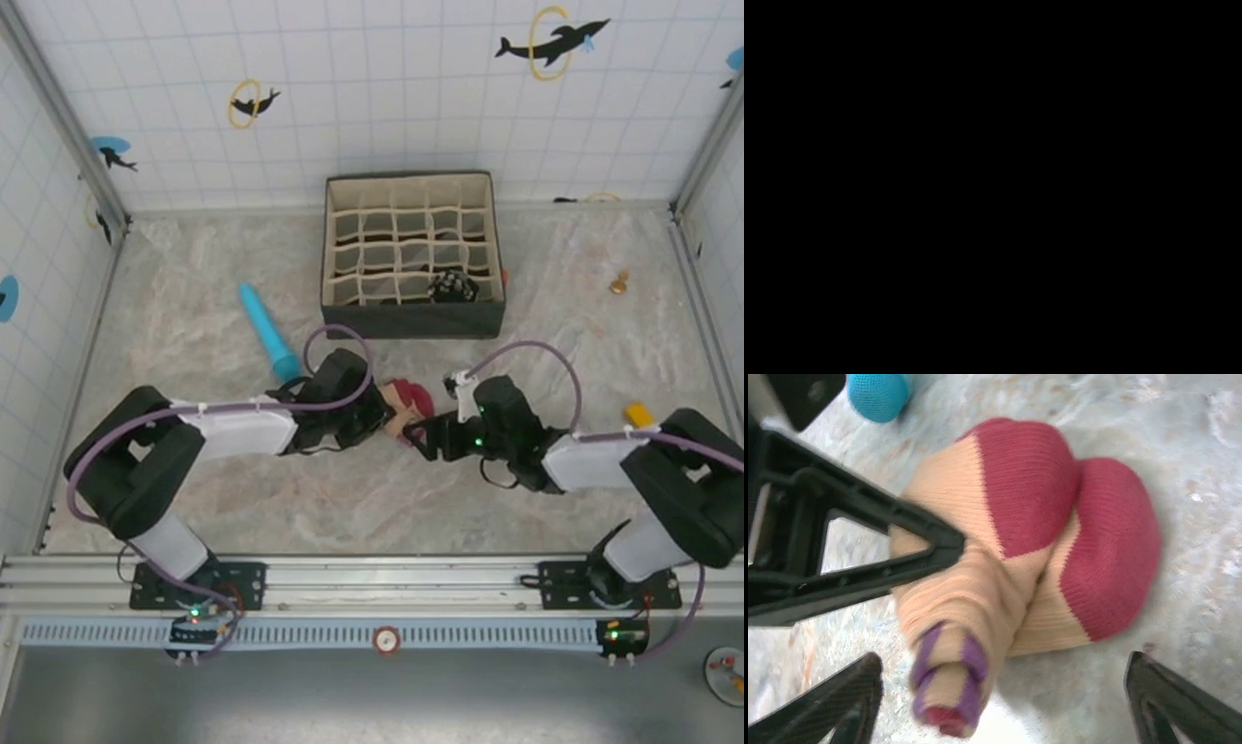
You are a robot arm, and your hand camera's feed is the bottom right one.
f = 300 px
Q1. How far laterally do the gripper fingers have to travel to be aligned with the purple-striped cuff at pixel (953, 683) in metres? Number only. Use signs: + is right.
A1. -0.015

